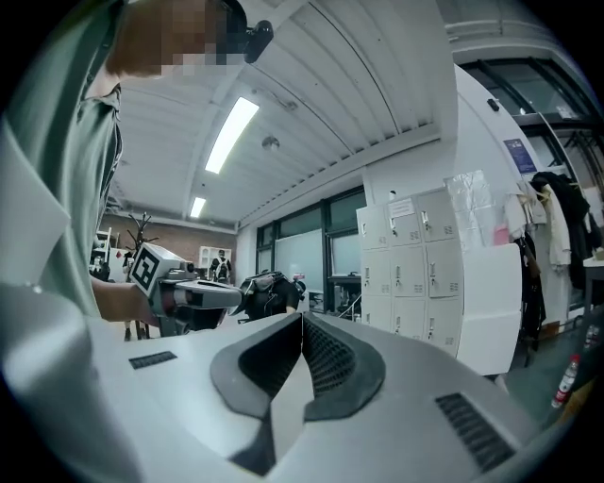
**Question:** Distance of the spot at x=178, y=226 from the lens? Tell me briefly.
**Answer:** Relative to the camera, the spot at x=178, y=226 sits at a depth of 3.54 metres.

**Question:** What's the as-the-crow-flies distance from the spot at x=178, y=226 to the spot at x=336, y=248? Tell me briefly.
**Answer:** The distance separating the spot at x=178, y=226 and the spot at x=336, y=248 is roughly 4.61 metres.

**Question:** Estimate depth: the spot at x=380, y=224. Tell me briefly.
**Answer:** The distance from the camera to the spot at x=380, y=224 is 1.27 metres.

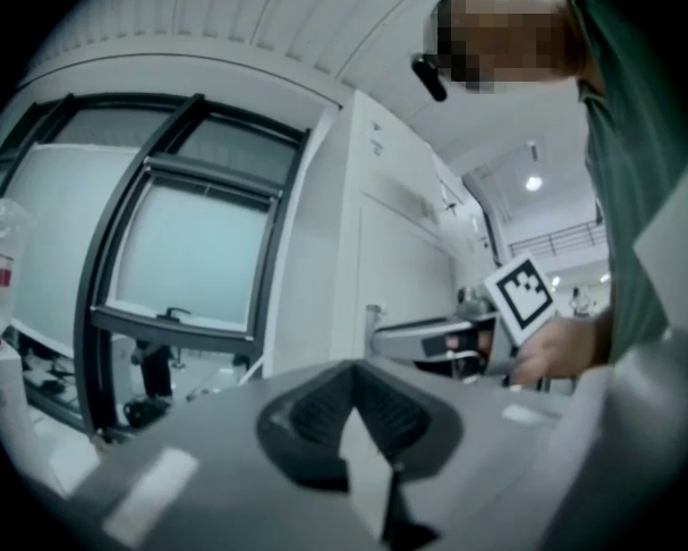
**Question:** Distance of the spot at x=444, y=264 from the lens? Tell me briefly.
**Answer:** Relative to the camera, the spot at x=444, y=264 sits at a depth of 0.37 metres.

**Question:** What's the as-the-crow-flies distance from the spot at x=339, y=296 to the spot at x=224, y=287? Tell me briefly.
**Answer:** The distance separating the spot at x=339, y=296 and the spot at x=224, y=287 is roughly 0.81 metres.

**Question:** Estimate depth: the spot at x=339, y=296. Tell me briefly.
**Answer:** The distance from the camera to the spot at x=339, y=296 is 0.21 metres.

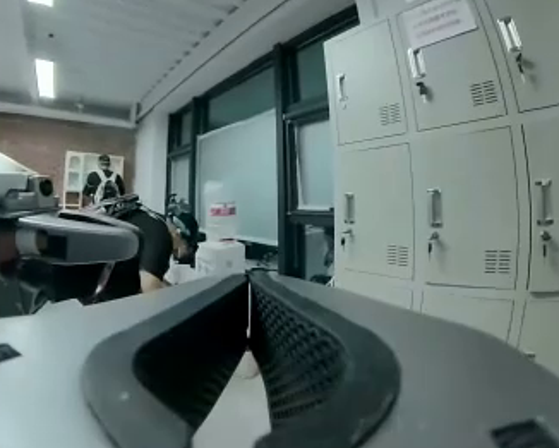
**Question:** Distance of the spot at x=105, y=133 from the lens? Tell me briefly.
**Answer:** Relative to the camera, the spot at x=105, y=133 sits at a depth of 3.81 metres.

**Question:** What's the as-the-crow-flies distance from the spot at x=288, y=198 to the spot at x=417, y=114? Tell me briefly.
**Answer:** The distance separating the spot at x=288, y=198 and the spot at x=417, y=114 is roughly 1.43 metres.

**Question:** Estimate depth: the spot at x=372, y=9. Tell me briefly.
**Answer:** The distance from the camera to the spot at x=372, y=9 is 1.07 metres.

